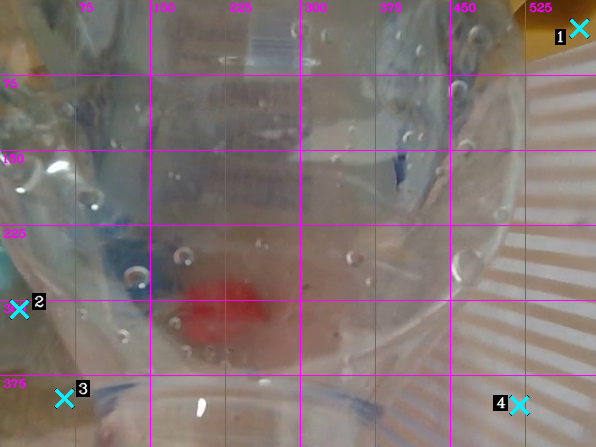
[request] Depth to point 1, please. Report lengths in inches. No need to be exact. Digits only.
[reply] 3
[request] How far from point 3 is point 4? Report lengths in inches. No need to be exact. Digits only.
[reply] 7
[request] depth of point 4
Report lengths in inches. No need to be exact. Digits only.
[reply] 4
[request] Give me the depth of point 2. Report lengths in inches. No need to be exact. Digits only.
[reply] 6
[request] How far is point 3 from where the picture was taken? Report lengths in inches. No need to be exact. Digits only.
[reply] 8
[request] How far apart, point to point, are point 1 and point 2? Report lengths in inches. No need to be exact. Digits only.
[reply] 6
